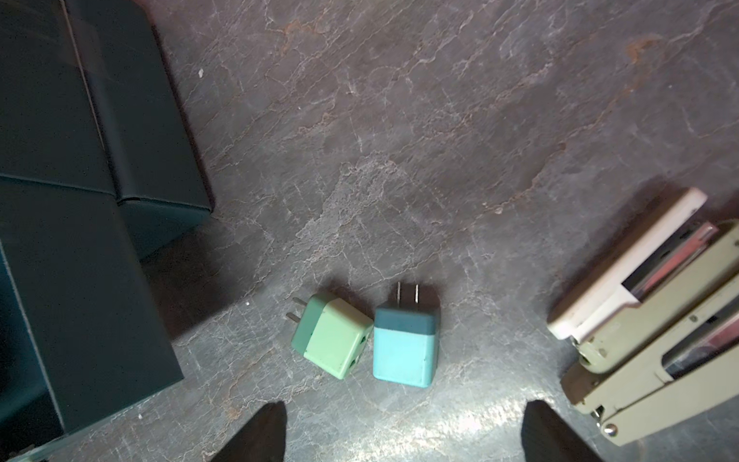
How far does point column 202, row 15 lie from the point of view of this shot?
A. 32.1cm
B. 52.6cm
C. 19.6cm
A

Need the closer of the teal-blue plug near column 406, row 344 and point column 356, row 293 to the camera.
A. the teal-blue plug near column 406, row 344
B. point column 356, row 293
A

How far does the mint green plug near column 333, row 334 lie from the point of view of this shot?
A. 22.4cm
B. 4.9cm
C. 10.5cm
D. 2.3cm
A

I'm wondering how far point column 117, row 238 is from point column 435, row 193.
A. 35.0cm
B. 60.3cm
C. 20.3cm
C

